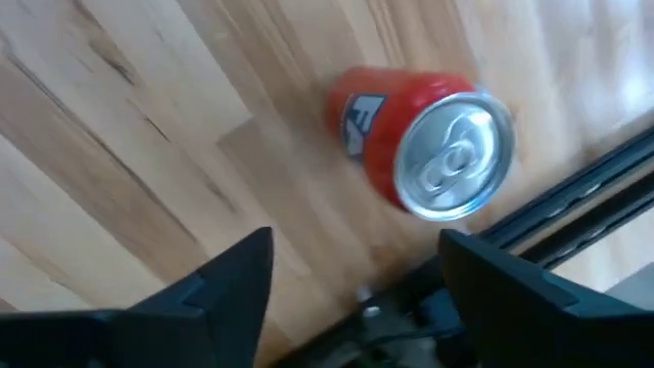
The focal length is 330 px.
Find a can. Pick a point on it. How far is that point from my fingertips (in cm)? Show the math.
Where the fingertips would meet: at (364, 241), depth ≈ 10.9 cm
Can: at (421, 127), depth ≈ 12.8 cm
Forward = object depth - fingertip depth = 12.8 - 10.9 = 1.9 cm
Right of the fingertips ≈ 2.4 cm
Down from the fingertips ≈ -4.1 cm
Total distance = √(forward² + right² + down²) = √(1.9² + 2.4² + (-4.1)²) = 5.1 cm
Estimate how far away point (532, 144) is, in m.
0.29
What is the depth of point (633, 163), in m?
0.31
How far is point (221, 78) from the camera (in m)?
0.21
